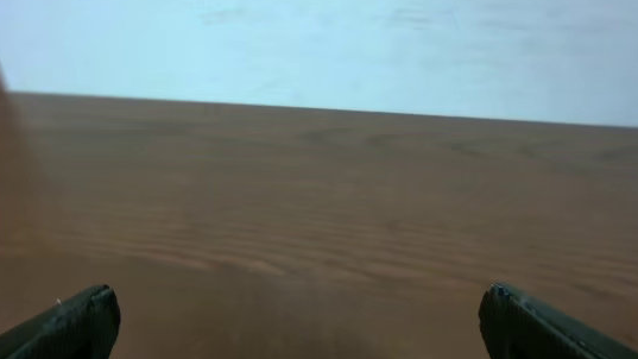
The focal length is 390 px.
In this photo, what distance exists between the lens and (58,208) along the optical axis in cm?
37.5

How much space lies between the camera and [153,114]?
1.857 ft

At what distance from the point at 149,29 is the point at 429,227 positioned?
1.595ft

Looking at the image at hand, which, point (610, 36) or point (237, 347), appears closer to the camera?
point (237, 347)

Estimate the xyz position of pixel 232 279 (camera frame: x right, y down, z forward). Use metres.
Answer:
(-0.071, 0.082, 0.314)

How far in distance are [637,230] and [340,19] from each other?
1.399 ft

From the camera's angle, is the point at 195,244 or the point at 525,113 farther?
the point at 525,113

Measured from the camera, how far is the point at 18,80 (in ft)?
2.004

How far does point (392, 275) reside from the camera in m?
0.330

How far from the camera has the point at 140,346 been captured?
260 mm

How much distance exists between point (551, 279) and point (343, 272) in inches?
6.97

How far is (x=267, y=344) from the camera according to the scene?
0.269 metres

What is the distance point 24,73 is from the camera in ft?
1.982

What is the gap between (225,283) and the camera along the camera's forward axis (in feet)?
1.020

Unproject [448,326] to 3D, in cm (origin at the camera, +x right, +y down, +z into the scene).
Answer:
(9.5, 10.8, 29.1)

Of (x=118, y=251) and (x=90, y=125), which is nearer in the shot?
(x=118, y=251)

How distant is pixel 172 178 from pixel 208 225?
0.097 m

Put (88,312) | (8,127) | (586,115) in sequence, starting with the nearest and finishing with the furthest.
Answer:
(88,312), (8,127), (586,115)

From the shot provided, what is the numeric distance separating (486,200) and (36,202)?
474mm

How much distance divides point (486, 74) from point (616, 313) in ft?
1.224

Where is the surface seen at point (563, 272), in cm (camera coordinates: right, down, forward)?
(21.2, 8.1, 34.4)

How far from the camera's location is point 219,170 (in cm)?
45.0

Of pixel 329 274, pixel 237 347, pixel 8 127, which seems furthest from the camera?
pixel 8 127
